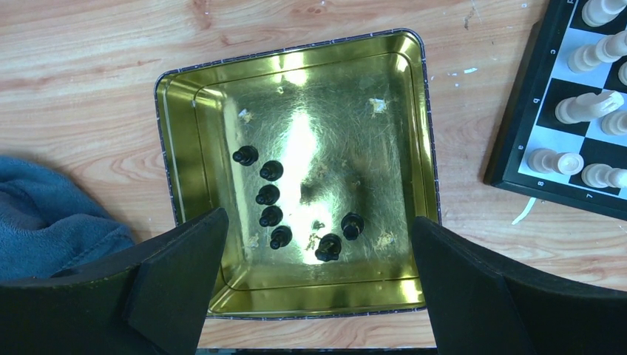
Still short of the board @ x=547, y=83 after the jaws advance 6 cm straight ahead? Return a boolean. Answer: true
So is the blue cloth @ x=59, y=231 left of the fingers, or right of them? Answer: left
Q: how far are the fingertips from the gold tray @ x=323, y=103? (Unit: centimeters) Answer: 11.8 cm
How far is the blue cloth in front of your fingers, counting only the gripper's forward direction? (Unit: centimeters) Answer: 3.6 cm
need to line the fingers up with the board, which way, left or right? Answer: right
